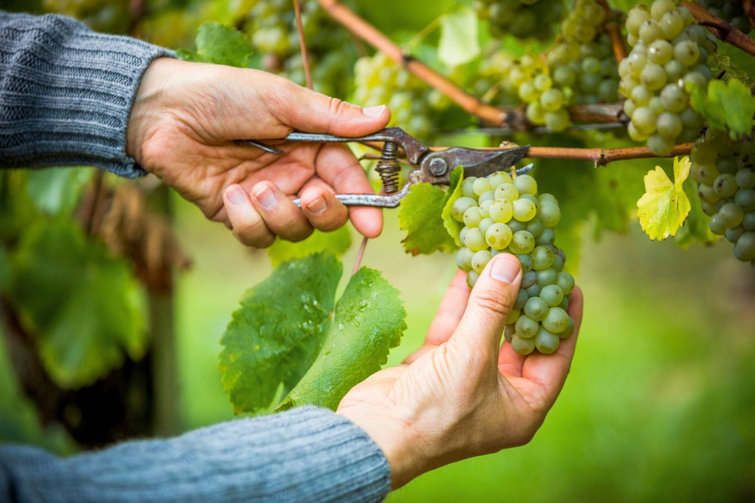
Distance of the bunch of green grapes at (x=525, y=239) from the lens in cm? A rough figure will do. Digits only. 58
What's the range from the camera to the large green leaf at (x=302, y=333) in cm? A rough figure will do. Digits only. 66
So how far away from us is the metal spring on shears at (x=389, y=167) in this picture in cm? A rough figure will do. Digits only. 65
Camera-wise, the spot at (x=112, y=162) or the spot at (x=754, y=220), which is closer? spot at (x=754, y=220)
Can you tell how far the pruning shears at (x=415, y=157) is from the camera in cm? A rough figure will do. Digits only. 64
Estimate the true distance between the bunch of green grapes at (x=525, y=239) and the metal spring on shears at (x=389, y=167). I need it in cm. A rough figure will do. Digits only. 12
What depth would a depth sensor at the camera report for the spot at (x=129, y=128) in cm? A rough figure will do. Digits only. 71
